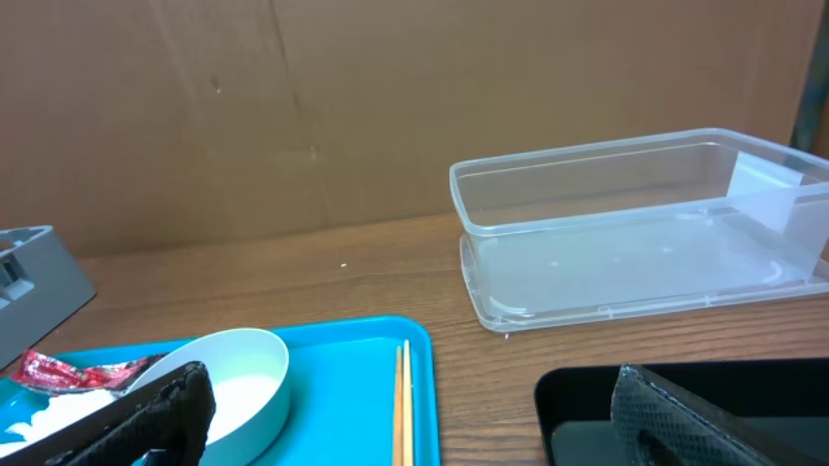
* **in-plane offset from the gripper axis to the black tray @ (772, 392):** right: 22.2 cm, down: 12.6 cm
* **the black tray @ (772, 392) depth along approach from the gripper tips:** 12.2 cm
